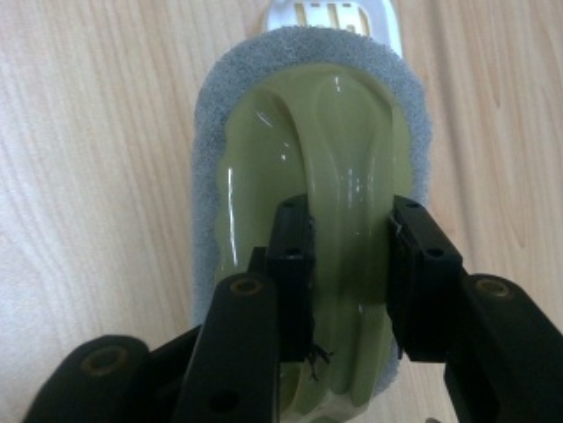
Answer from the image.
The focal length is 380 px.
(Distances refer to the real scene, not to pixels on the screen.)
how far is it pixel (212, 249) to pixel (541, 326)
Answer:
approximately 9.7 centimeters
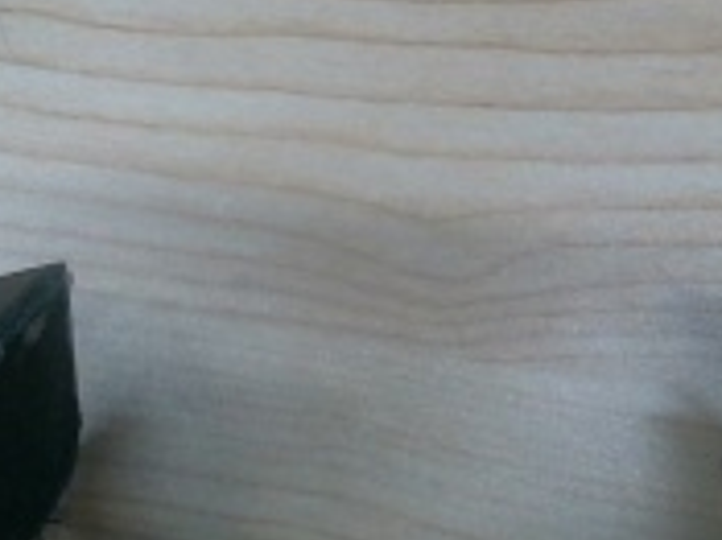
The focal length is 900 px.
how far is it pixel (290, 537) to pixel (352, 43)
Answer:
approximately 7.2 centimeters
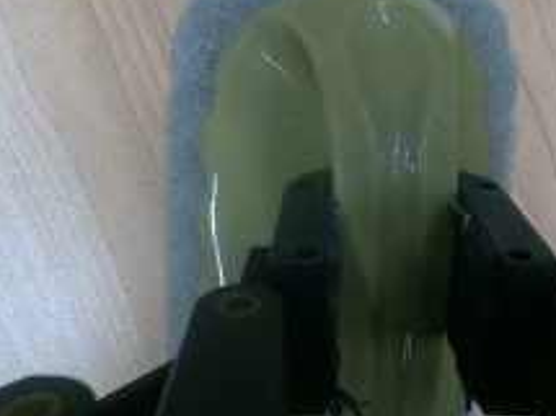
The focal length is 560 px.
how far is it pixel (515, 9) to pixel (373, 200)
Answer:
approximately 12.1 centimeters
